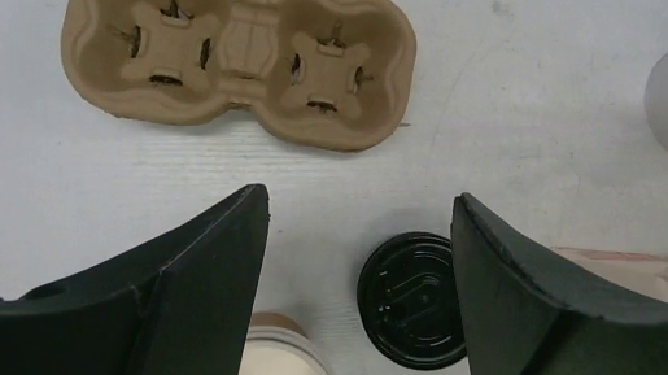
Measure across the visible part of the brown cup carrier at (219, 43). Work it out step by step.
Real span ≈ 21.2 cm
Endpoints: (65, 20), (412, 73)
Apparent span = √((412 − 65)² + (73 − 20)²) = 351 px
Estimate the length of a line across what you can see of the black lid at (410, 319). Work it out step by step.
Real span ≈ 9.0 cm
Endpoints: (399, 235), (417, 369)
Apparent span = √((417 − 399)² + (369 − 235)²) = 135 px
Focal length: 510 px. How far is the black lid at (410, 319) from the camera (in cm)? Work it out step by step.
Depth = focal length × real span / apparent span = 510 × 9.0 / 135 = 34.0 cm
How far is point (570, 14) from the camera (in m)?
0.436
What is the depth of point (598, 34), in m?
0.439
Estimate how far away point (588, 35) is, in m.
0.437
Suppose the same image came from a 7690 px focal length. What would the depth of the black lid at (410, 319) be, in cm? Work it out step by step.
Depth = focal length × real span / apparent span = 7690 × 9.0 / 135 = 512.7 cm
